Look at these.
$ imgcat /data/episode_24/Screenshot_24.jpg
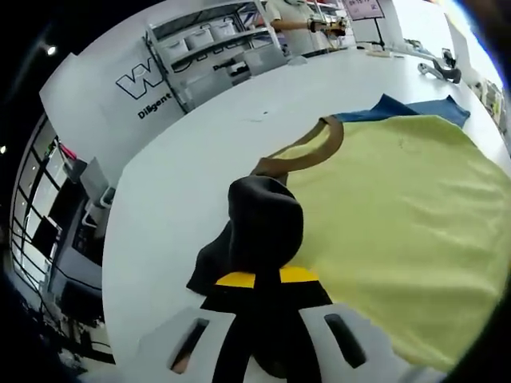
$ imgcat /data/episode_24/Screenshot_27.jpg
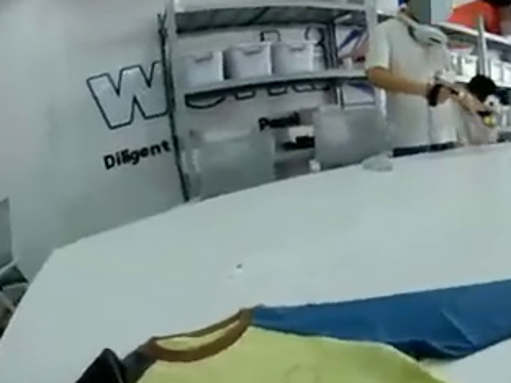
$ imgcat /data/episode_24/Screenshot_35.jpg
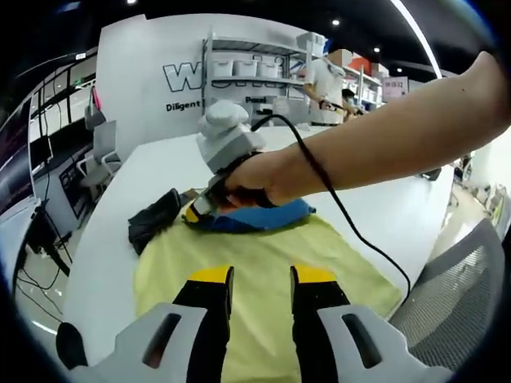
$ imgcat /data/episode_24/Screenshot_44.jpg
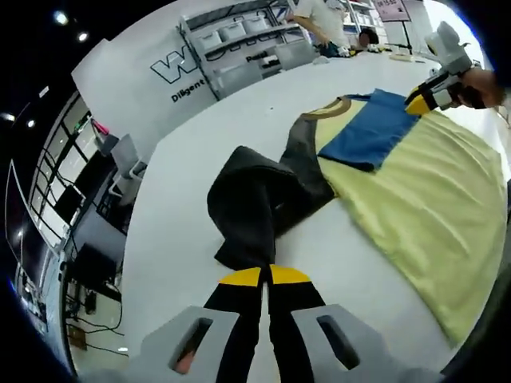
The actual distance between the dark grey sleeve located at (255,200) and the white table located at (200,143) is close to 0.395 m.
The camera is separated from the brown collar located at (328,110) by 0.305 m.
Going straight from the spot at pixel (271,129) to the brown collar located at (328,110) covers 0.128 m.
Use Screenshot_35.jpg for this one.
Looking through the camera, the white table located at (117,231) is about 0.281 m away.
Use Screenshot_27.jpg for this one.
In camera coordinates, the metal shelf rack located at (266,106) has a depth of 2.977 m.
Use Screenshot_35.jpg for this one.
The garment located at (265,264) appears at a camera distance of 0.241 m.
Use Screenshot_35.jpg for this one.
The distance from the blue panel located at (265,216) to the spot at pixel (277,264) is 0.109 m.
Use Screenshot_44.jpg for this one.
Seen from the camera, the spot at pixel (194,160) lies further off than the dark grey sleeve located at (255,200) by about 0.260 m.
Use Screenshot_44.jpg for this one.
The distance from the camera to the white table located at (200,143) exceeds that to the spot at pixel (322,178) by 0.269 m.
